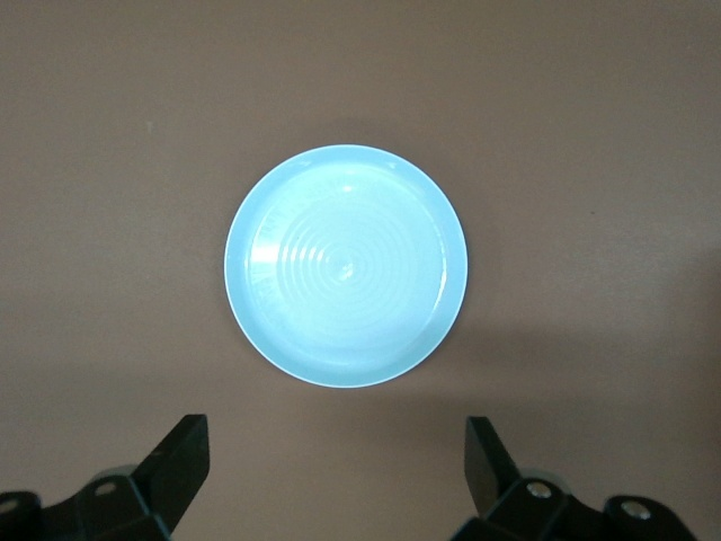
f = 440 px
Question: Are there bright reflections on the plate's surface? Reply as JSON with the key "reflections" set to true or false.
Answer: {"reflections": true}

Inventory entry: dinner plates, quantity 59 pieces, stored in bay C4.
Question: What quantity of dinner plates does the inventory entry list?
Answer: The entry lists 59 pieces.

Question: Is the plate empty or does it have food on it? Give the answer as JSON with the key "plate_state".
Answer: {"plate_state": "empty"}

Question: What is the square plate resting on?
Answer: The plate is round, on a plain brownish surface.

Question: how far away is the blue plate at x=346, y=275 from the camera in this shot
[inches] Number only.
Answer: 13.6

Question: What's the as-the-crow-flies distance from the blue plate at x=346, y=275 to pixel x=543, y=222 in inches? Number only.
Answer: 6.5

